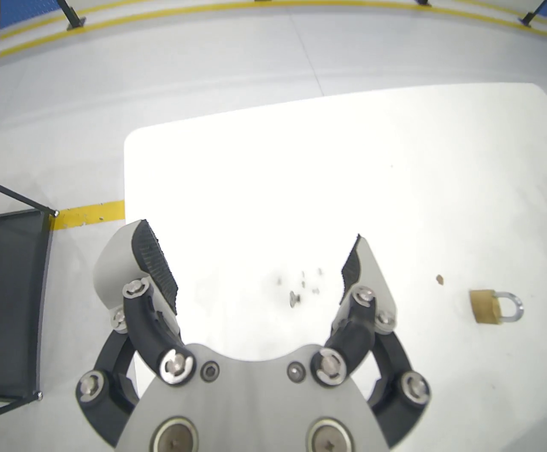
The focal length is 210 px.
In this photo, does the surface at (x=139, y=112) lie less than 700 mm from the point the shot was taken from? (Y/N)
N.

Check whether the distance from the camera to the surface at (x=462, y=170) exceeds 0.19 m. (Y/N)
Y.

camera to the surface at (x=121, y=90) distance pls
118 cm.

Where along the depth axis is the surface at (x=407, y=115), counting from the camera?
37 cm.

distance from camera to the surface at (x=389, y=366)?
7 cm.

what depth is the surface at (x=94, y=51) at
129 cm.

